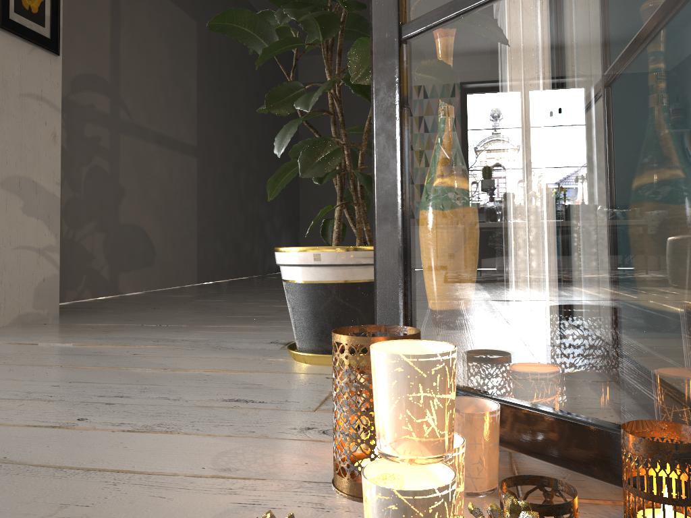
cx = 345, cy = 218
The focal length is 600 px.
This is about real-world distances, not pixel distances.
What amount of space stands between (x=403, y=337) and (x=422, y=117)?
0.43m

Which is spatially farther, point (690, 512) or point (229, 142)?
point (229, 142)

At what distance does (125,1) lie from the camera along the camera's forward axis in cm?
408

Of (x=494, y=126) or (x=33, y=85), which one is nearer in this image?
(x=494, y=126)

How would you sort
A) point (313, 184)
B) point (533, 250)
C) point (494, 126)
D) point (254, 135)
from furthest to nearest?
point (313, 184) → point (254, 135) → point (494, 126) → point (533, 250)

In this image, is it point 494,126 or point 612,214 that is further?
point 494,126

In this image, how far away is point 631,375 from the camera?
68 cm

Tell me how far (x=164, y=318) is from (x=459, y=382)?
1.94 metres

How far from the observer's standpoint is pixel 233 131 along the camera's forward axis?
597 cm

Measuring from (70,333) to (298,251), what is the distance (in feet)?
3.70

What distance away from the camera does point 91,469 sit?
2.62 feet

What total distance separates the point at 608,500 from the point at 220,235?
512 cm

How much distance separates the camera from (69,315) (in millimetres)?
2699

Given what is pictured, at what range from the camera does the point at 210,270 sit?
535 centimetres

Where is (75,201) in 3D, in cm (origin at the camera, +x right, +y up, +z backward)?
(-158, 10, -351)

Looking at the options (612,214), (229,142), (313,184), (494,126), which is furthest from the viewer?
(313,184)

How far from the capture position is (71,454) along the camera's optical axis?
0.86 metres

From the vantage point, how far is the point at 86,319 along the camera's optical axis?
2.57 meters

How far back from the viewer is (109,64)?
12.7 ft

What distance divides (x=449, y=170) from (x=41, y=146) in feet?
7.35

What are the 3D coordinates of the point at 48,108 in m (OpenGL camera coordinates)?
(-1.32, 0.48, -2.64)

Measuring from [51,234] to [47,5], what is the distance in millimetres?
1014

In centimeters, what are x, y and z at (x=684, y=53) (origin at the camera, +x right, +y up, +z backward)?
(36, 18, -64)
